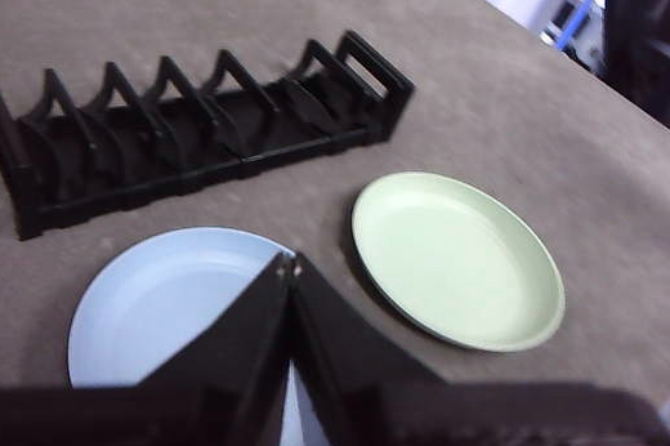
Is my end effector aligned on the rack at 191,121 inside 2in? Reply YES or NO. NO
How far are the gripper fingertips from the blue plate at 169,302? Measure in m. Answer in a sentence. The blue plate at 169,302 is located 0.329m from the end effector's fingertips.
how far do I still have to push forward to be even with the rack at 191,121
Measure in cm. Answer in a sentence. Along the gripper's pointing direction, the rack at 191,121 lies ahead of the fingertips by 41.2cm.
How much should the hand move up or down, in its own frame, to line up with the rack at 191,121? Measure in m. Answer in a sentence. The TCP, moving up or down in the gripper frame to center on the rack at 191,121, needs to go 0.092m down.
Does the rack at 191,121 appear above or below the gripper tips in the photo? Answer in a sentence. The rack at 191,121 appears above the gripper tips in the photo.
